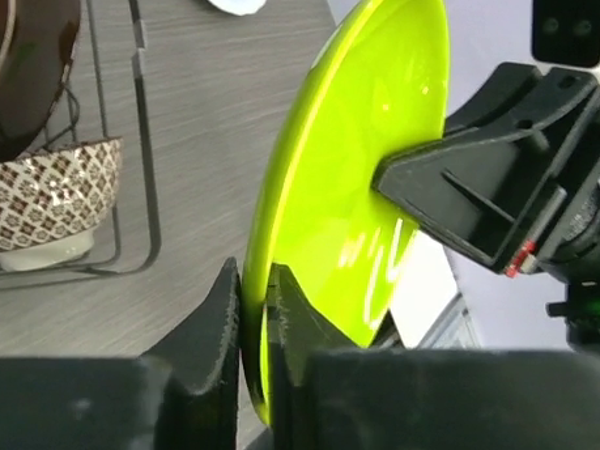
Query: Estimate how far from the lens the point at (324, 119) is. No need to be exact.
Result: 17 cm
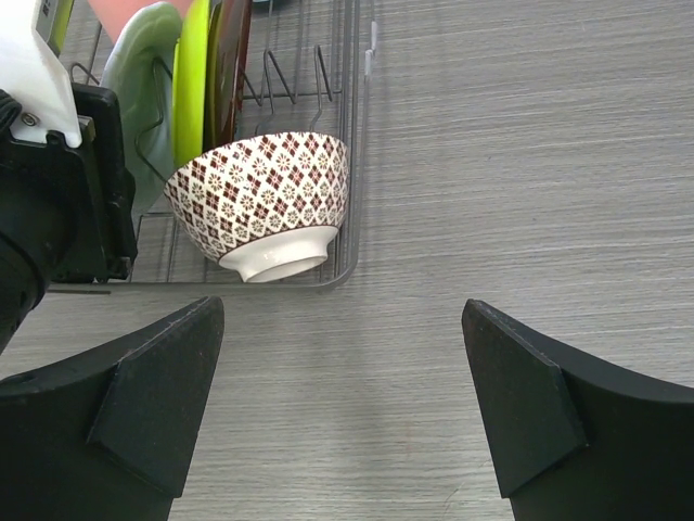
Query: Estimate how far from the lens the point at (506, 135) is. No need to be exact.
Result: 36 cm
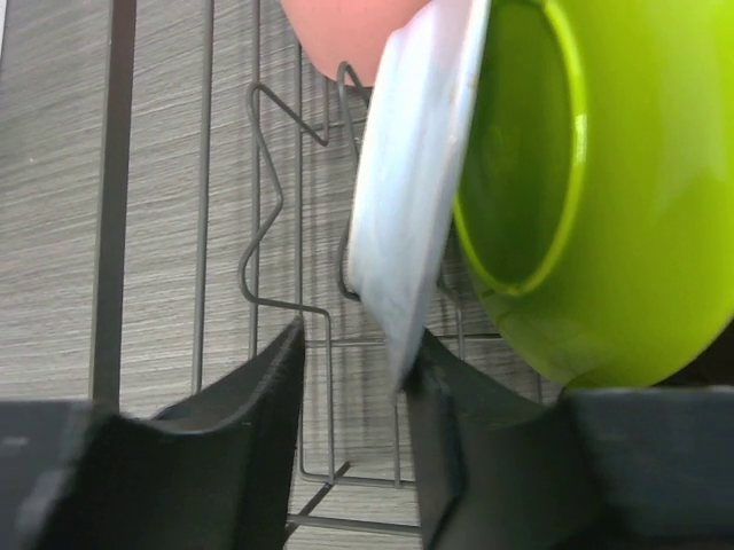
Query: Estimate how far from the lens the point at (327, 213) is. No need to be exact.
Result: 24 cm
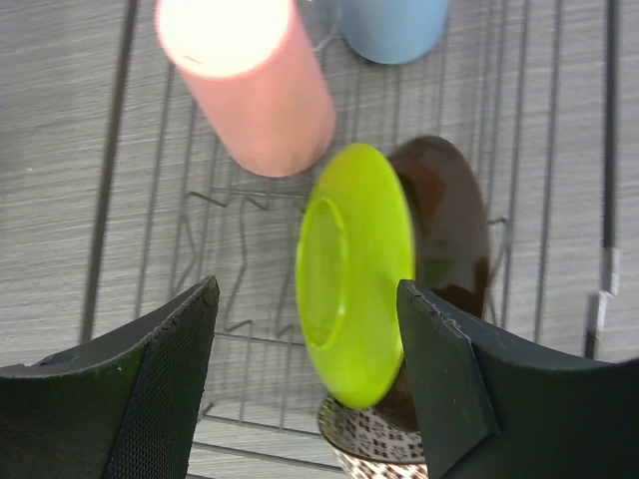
Query: Estimate how far from the lens the point at (295, 442) is. No need to be exact.
Result: 30 cm
